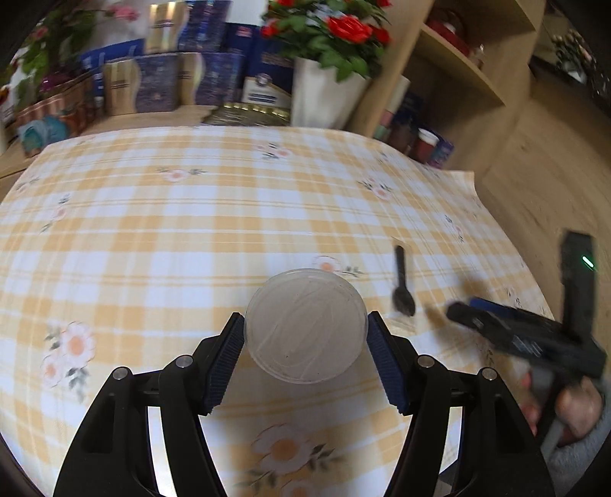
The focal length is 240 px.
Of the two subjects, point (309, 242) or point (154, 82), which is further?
point (154, 82)

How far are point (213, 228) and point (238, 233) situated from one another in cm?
2.6

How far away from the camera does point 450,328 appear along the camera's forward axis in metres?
0.224

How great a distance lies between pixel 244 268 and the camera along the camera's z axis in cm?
20.2

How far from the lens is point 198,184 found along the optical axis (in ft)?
0.838

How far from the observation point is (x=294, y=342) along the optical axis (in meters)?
0.123

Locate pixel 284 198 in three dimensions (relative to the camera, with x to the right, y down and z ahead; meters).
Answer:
(-0.024, -0.068, 0.282)

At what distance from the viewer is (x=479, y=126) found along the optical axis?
53.2 centimetres

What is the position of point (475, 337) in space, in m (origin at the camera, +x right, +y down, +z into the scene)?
(0.217, 0.105, 0.226)

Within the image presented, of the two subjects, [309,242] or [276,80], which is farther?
[276,80]

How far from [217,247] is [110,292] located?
0.357 ft

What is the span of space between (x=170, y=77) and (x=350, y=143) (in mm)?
485

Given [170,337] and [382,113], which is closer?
[170,337]

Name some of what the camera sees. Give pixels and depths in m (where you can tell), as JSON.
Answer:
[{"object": "tablecloth", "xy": [152, 229], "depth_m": 0.197}, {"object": "clear lid", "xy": [306, 325]}]

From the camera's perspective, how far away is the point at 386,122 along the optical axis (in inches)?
20.03

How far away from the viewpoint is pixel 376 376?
0.556 ft

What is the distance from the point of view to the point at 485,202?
2.119 feet

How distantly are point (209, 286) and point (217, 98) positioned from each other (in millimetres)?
595
